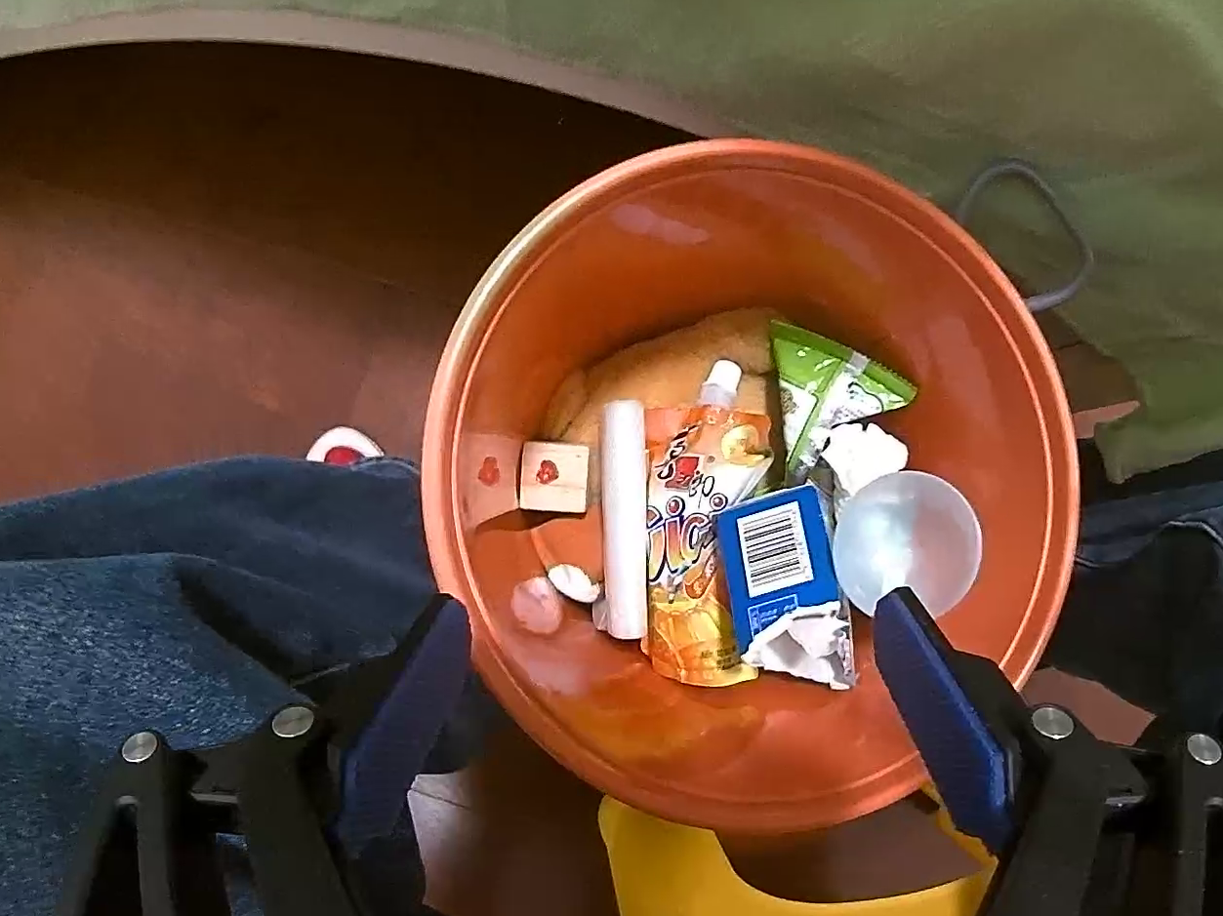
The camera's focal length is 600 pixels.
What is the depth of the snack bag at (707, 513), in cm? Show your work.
Real size ~ 15.7 cm
Opposite edges: (703, 686), (711, 374)
Size in pixels = sqrt((711 - 703)**2 + (686 - 374)**2) = 312 px
Distance from the camera = focal length * real size / size in pixels = 600 * 15.7 / 312 = 30.2 cm
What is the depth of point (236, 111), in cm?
42.2
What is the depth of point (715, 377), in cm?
30.6
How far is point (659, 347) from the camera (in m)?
0.32
